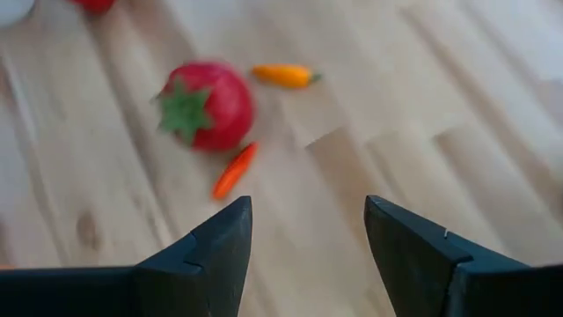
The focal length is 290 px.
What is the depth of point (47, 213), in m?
0.25
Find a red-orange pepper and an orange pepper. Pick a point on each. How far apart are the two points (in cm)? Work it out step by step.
Red-orange pepper: pixel (234, 172), depth ≈ 22.8 cm
Orange pepper: pixel (281, 75), depth ≈ 23.9 cm
Gap in the image plane ≈ 8.9 cm
Depth gap = 23.9 - 22.8 = 1.1 cm
Straight-line distance = √(gap in the image plane² + depth gap²) = √(8.9² + 1.1²) = 9.0 cm
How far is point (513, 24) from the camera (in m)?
0.24
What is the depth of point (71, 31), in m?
0.28
